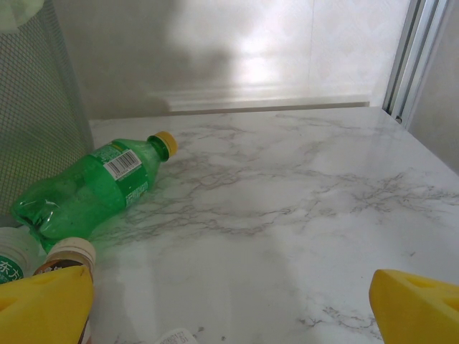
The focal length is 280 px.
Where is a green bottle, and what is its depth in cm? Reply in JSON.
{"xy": [64, 206], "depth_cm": 21.9}
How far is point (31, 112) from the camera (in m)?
0.25
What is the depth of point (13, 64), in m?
0.22
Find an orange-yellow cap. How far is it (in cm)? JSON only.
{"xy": [165, 136], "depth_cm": 30.8}
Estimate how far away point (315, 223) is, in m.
0.26
